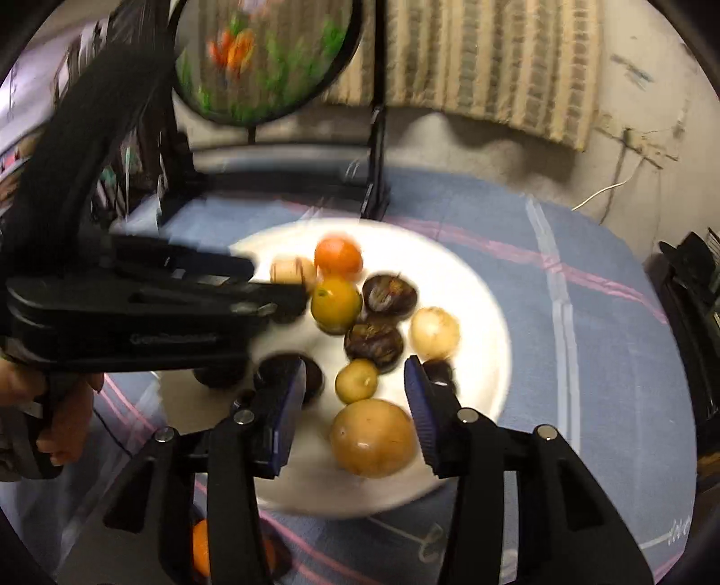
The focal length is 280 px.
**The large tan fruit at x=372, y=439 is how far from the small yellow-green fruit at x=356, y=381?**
4.0 cm.

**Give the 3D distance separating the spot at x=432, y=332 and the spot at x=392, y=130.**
87.5 cm.

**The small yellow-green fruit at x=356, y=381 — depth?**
15.6 cm.

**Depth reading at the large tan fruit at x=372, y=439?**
12.3 cm.

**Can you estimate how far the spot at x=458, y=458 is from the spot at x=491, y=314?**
14.7 cm.

